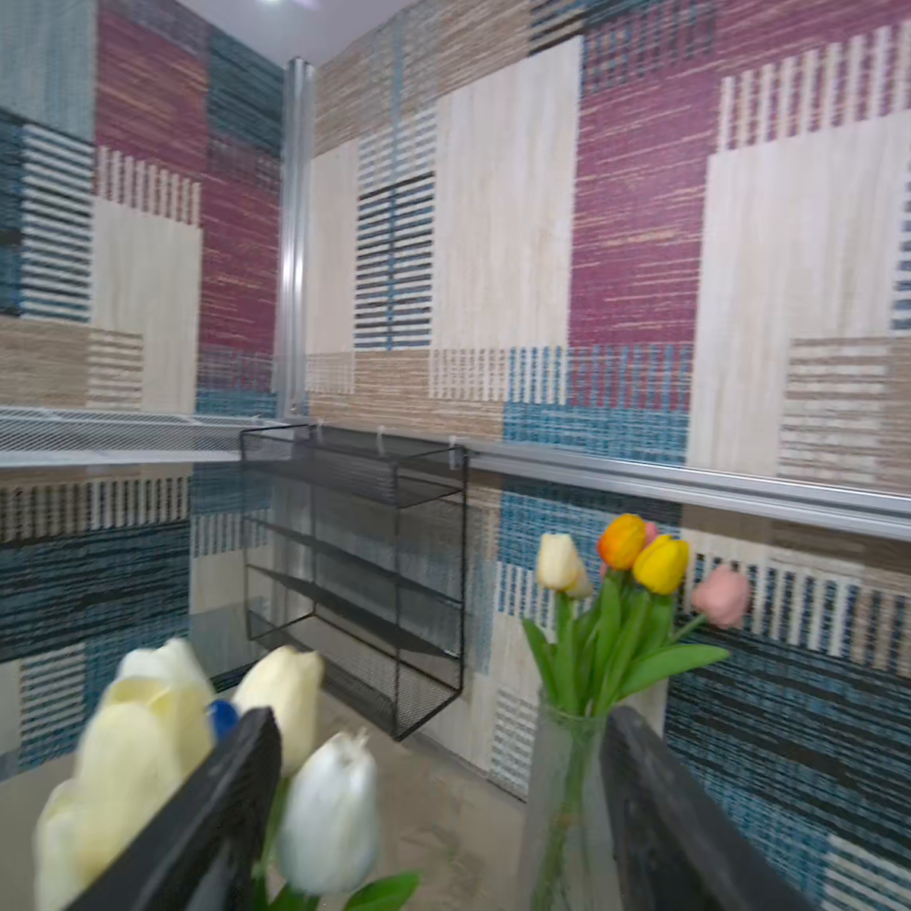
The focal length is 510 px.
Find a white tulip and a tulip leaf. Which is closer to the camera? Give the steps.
White tulip: at (329, 818), depth ~ 17.2 cm
Tulip leaf: at (673, 659), depth ~ 40.4 cm
Compare the depths: 17.2 < 40.4
Closer: white tulip
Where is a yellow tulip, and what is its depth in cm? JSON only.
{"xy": [658, 571], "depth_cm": 39.9}
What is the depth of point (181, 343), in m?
0.760
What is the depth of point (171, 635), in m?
0.788
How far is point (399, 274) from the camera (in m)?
0.729
